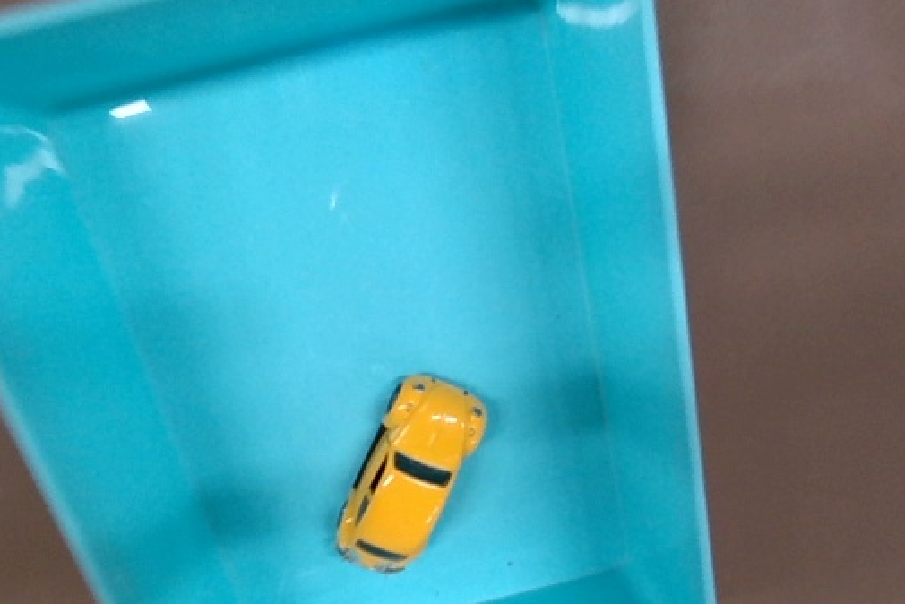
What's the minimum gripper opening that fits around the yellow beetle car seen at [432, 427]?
Approx. 1.8 inches
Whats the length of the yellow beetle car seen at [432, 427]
Approx. 4.1 inches
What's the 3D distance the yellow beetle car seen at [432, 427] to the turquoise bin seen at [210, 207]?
Approx. 5.6 inches
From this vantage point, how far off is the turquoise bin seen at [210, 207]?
Approx. 12.2 inches
